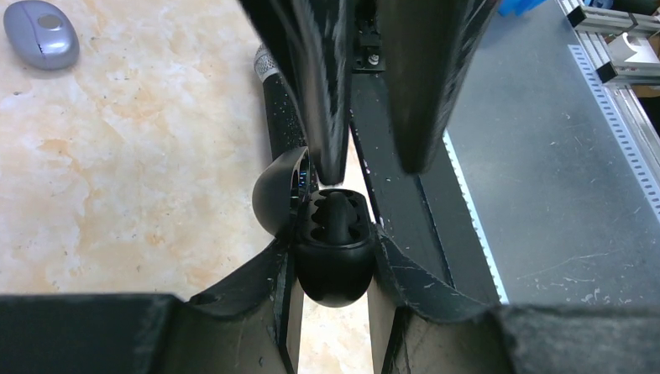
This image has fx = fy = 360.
Between the surface at (41, 176) and the surface at (166, 128), how far is it? Answer in a sentence.
distance from the surface at (166, 128) to the surface at (41, 176) is roughly 10.4 cm
From the viewpoint of this shot, is the surface at (239, 305) under 4 cm away? (Y/N)
N
Looking at this photo, what's the depth of the surface at (570, 128)? Answer in a sentence.
Along the camera's viewing axis, the surface at (570, 128) is 54.8 cm out.
What's the extra depth of the surface at (534, 21) beyond the surface at (243, 197)? Answer in a sentence.
Subtracting the depth of the surface at (243, 197) from that of the surface at (534, 21) gives 28.7 cm.
Find the depth of the surface at (166, 128). Answer in a sentence.
The camera is separated from the surface at (166, 128) by 34.0 cm.
What's the distance to the surface at (231, 296) from the camera position? Answer in a sentence.
Looking through the camera, the surface at (231, 296) is about 7.5 cm away.
Calculate the distance from the surface at (534, 21) to the surface at (231, 296). Answer in a sentence.
From the surface at (534, 21) to the surface at (231, 296) it is 74.0 cm.
